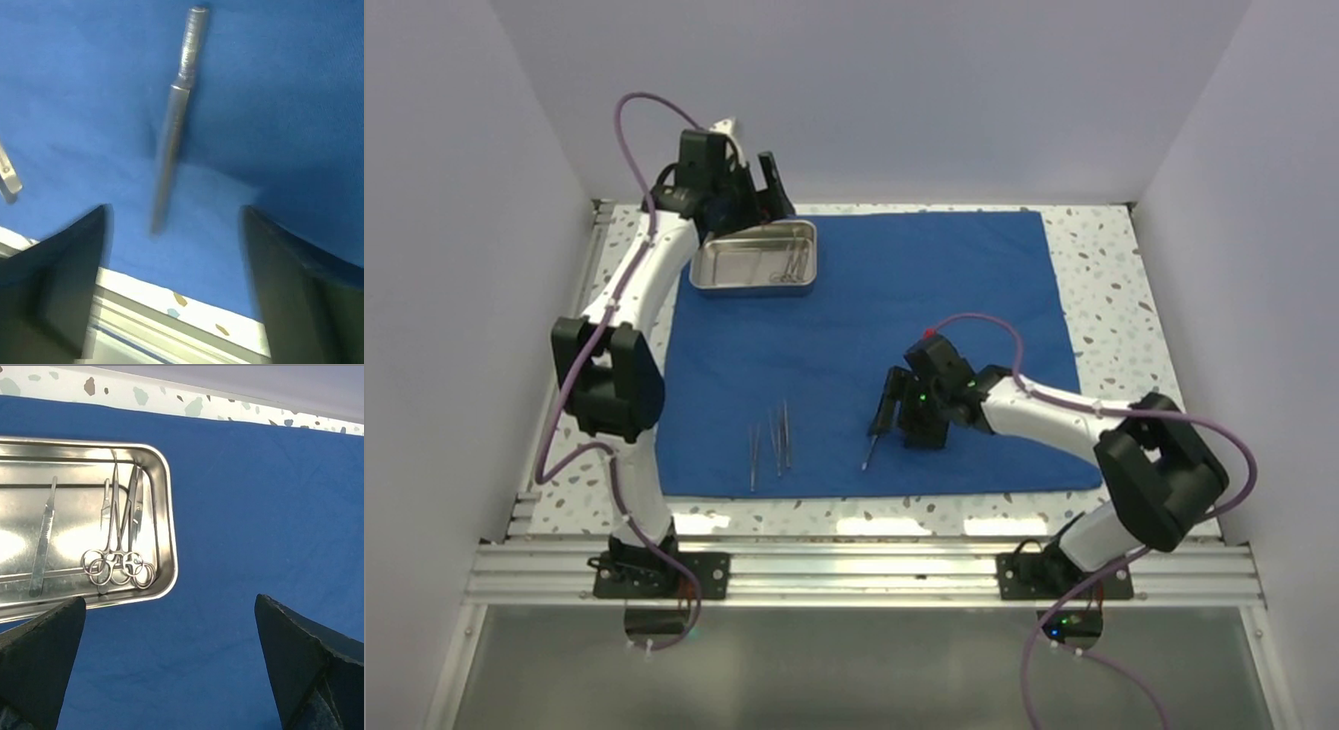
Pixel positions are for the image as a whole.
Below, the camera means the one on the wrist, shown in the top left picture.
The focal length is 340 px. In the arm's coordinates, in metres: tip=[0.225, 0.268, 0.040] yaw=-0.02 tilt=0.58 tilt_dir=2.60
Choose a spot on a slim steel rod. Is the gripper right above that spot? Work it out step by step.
Slim steel rod: at (175, 126)
Spot straight below the gripper: (199, 184)
Error right in the image ≈ -0.013 m
Error up in the image ≈ 0.030 m
Image right, in the arm's axes = (cos(yaw), sin(yaw)) = (cos(-0.02), sin(-0.02)) = (1.000, -0.020)
Image up, in the arm's axes = (-sin(yaw), cos(yaw)) = (0.020, 1.000)
Move = error right × image right + error up × image up = -0.013 × (1.000, -0.020) + 0.030 × (0.020, 1.000) = (-0.012, 0.030) m
New position = tip + move = (0.225, 0.268) + (-0.012, 0.030) = (0.213, 0.298) m
Length of the move = √((-0.012)² + 0.030²) = 0.032 m
Lined up (within 0.02 m)? 0.032 ≥ 0.02, so no
